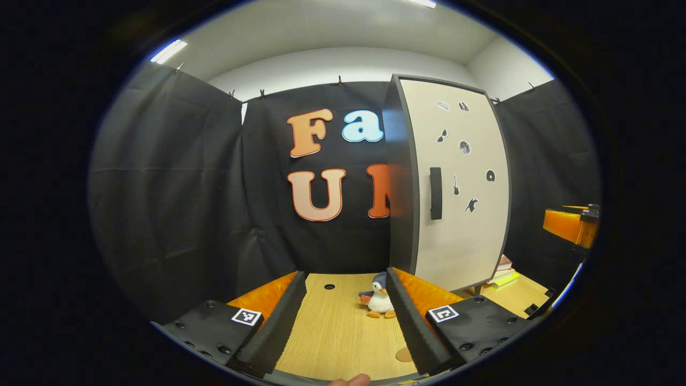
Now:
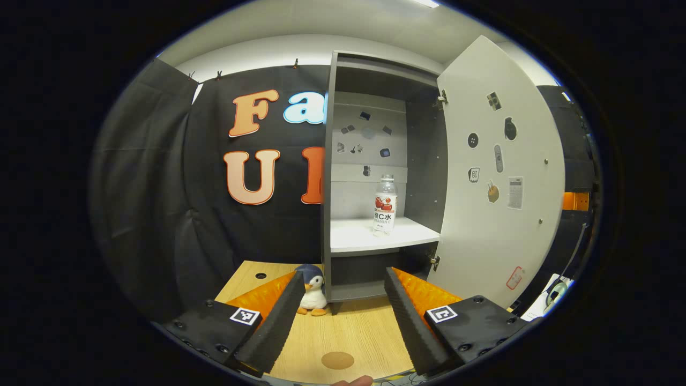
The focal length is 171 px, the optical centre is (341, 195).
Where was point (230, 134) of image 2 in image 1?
[292, 154]
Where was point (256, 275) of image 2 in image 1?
[325, 287]
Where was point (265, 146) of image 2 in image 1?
[329, 165]
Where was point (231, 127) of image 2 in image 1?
[291, 147]
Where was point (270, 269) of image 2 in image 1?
[338, 280]
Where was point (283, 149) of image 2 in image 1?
[349, 168]
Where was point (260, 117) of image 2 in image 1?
[320, 137]
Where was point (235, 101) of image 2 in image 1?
[289, 121]
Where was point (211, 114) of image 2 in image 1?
[265, 134]
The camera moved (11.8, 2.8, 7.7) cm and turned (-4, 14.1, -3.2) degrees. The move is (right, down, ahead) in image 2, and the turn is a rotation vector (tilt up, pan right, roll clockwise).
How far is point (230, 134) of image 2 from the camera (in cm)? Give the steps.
In image 1: (292, 154)
Lens distortion: too large to triangulate
Depth ~ 73.6 cm
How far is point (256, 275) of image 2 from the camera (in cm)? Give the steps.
In image 1: (325, 287)
Lens distortion: too large to triangulate
Depth ~ 68.5 cm
